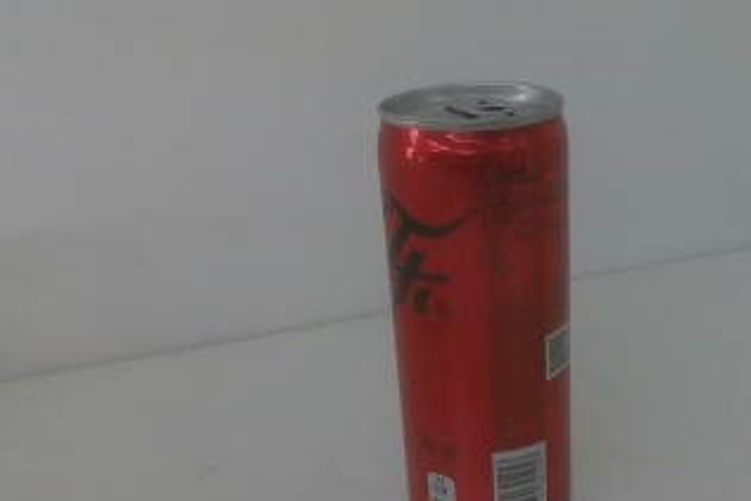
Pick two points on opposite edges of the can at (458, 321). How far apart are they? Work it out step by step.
True size ≈ 5.3 cm
Edges: (392, 322), (568, 320)
Size in the image = sqrt((568 - 392)^2 + (322 - 320)^2) = 176 px
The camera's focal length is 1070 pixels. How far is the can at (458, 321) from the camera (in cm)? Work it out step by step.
Depth = focal length * true size / size in the image = 1070 * 5.3 / 176 = 32.2 cm
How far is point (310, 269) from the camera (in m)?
0.52
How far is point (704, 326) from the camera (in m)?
0.51
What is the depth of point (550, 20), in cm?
49.9
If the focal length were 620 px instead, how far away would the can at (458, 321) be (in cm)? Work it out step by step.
Depth = focal length * true size / size in the image = 620 * 5.3 / 176 = 18.7 cm
